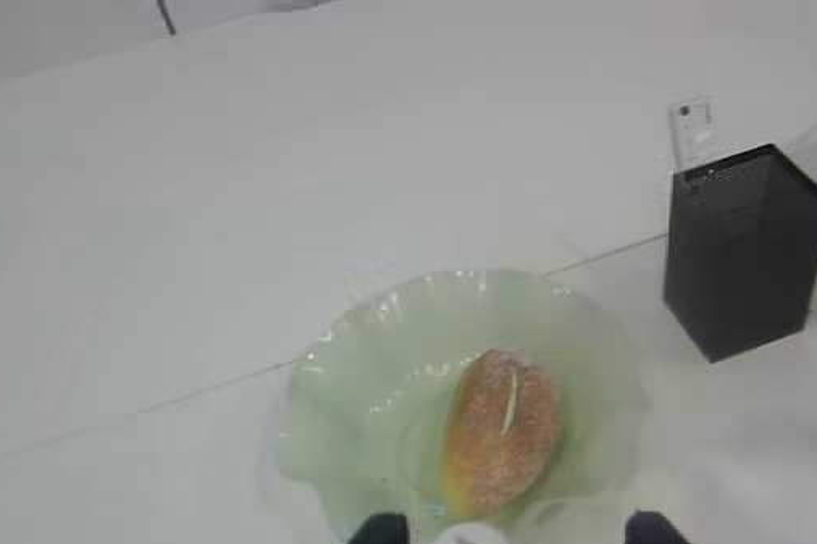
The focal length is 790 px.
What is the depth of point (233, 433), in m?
0.548
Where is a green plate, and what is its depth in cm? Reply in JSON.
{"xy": [372, 388], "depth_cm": 53.2}
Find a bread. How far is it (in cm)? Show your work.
Pixel: (504, 420)
Edges: (446, 423), (552, 450)
Span in the image = sqrt((552 - 446)**2 + (450 - 423)**2) = 109 px
Actual span ~ 6.4 cm
Depth = focal length * actual span / span in the image = 790 * 6.4 / 109 = 46.4 cm
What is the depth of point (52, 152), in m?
0.829
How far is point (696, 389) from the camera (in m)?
0.524
